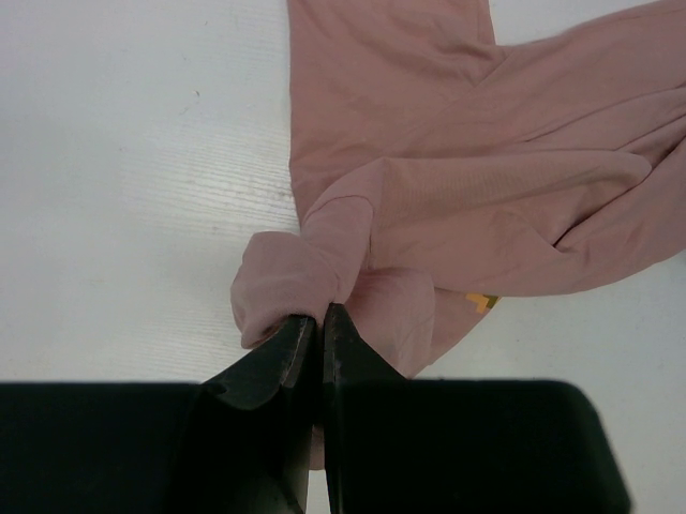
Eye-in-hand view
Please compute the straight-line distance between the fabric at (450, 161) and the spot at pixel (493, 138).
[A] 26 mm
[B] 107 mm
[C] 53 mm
C
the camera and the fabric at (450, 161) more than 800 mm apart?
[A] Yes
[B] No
B
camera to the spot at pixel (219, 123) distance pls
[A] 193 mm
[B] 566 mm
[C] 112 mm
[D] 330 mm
D
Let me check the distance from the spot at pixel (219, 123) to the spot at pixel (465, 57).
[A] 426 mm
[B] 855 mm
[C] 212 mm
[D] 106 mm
C
